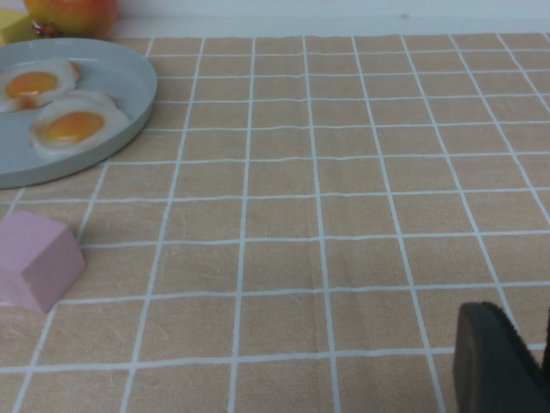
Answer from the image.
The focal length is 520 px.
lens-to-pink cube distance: 0.26m
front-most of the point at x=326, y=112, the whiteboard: whiteboard not visible
